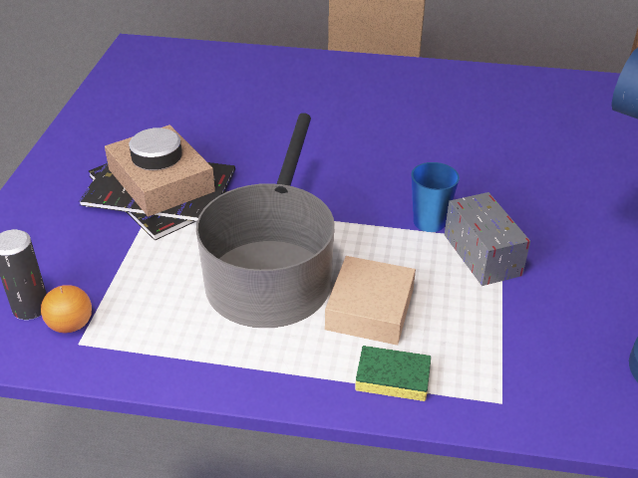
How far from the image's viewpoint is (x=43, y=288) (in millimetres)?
1165

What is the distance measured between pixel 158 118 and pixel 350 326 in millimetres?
690

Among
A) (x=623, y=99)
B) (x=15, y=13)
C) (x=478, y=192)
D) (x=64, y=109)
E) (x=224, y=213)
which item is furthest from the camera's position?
(x=15, y=13)

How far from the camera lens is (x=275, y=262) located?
1269 mm

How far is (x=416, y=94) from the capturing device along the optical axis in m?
1.682

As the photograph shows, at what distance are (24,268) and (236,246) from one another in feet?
1.083

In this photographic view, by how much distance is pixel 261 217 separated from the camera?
4.192 feet

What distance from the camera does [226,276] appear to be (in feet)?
3.656

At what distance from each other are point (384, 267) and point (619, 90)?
0.408 m

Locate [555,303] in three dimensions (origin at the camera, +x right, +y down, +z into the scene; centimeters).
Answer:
(35.6, 9.7, 121.2)

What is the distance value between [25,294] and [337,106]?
2.501 ft

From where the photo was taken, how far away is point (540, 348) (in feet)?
3.747

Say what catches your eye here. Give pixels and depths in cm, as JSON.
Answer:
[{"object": "box", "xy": [486, 238], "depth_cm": 121.1}, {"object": "pot", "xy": [265, 243], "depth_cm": 130.3}]

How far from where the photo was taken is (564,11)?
4027mm

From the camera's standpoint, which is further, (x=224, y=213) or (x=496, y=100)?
(x=496, y=100)

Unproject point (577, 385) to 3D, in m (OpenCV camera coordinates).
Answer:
(0.350, 0.199, 1.090)

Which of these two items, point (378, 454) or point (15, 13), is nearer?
point (378, 454)

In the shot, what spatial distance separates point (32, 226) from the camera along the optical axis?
133.9 centimetres
